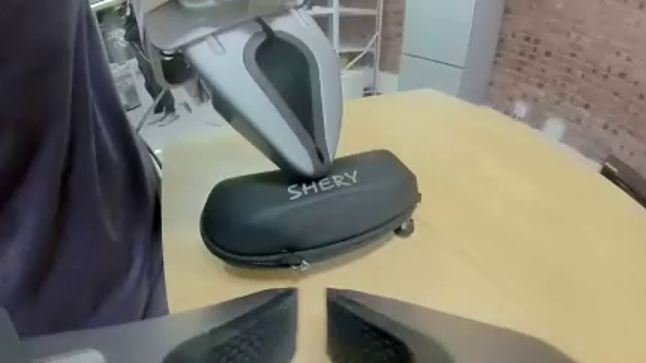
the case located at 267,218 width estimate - 4.9 centimeters
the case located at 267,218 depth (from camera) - 12.7 centimeters
